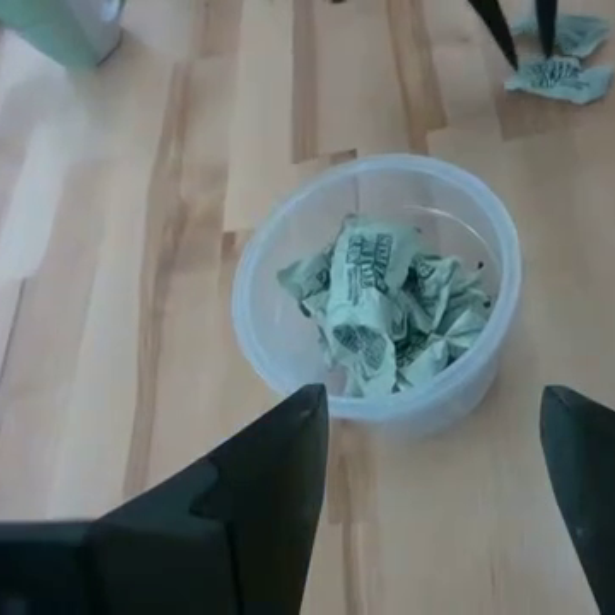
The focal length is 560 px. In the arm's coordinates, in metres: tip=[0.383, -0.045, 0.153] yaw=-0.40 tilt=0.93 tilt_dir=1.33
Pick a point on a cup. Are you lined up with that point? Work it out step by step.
Cup: pixel (378, 282)
Where the gripper would land if lowered vertically: (485, 541)
Offset right in the picture ≈ -0.027 m
Offset up in the picture ≈ 0.080 m
Picture right, in the arm's axes = (cos(yaw), sin(yaw)) = (cos(-0.40), sin(-0.40)) = (0.921, -0.389)
Picture up, in the arm's axes = (-sin(yaw), cos(yaw)) = (0.389, 0.921)
Move = offset right * picture right + offset up * picture up = -0.027 * (0.921, -0.389) + 0.080 * (0.389, 0.921) = (0.006, 0.084) m
Goal = tip + move = (0.383, -0.045) + (0.006, 0.084) = (0.389, 0.039) m
Length of the move = sqrt(0.006^2 + 0.084^2) = 0.084 m
Lined up (within 0.02 m)? 0.084 >= 0.02, so no
